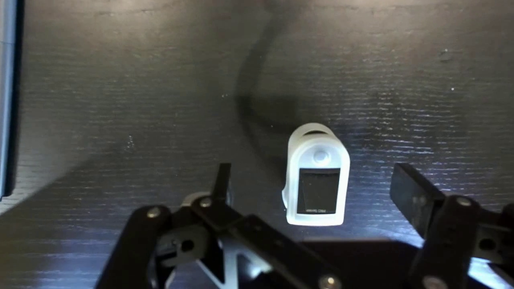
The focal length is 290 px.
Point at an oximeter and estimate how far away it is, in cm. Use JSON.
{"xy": [318, 157], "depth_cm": 16.3}
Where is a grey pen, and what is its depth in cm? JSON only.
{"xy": [6, 21], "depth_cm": 18.4}
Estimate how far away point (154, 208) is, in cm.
10.8
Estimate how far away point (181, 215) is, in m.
0.115
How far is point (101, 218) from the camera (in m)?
0.234
